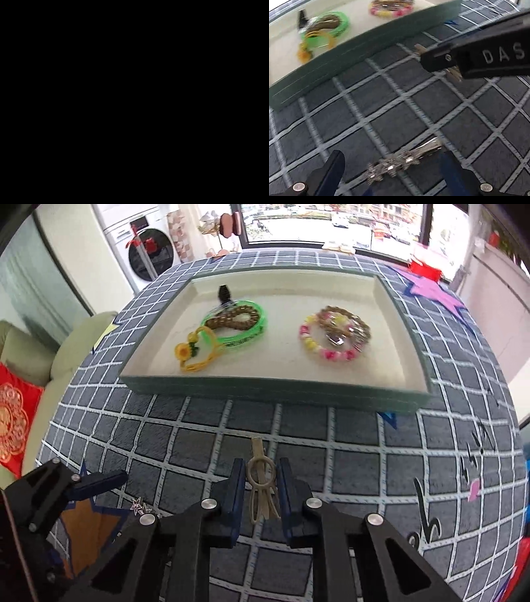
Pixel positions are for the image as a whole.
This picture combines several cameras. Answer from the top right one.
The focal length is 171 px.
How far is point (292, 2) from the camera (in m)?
0.350
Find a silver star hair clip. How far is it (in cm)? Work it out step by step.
Pixel: (403, 163)
Edges: (364, 178), (440, 143)
Apparent size = √((440 − 364)² + (178 − 143)²) = 84 px
Real size ≈ 6.3 cm
Depth = focal length × real size ÷ apparent size = 171 × 6.3 ÷ 84 = 12.8 cm
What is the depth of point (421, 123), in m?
0.140
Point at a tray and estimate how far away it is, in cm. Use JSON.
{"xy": [362, 52], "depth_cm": 17.4}
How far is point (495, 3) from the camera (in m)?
0.263
